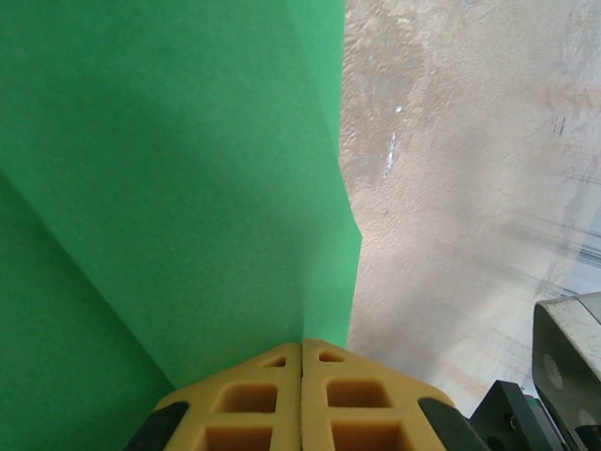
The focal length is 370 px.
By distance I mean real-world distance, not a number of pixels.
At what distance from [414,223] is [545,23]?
4.05 inches

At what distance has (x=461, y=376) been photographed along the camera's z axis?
0.840ft

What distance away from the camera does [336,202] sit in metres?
0.089

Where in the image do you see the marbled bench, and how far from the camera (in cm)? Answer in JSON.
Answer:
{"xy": [470, 188], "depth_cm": 15.0}

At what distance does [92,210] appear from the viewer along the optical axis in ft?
0.164

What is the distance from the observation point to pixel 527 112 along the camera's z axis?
16.8 centimetres

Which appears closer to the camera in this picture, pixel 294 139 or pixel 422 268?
pixel 294 139

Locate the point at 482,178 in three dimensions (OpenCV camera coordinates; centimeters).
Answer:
(7.9, -1.9, 15.5)

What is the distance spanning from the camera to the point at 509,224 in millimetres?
209

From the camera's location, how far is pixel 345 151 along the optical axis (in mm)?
88

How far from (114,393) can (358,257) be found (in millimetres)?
68

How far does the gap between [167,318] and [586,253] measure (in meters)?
0.653

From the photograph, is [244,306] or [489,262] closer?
[244,306]

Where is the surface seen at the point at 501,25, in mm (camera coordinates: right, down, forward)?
(69, -66, 122)

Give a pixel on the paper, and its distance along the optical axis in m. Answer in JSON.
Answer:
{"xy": [189, 188], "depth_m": 0.059}

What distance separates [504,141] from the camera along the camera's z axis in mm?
160

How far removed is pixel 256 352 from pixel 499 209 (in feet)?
0.514

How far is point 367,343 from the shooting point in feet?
0.430

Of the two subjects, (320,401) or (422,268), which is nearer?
(320,401)
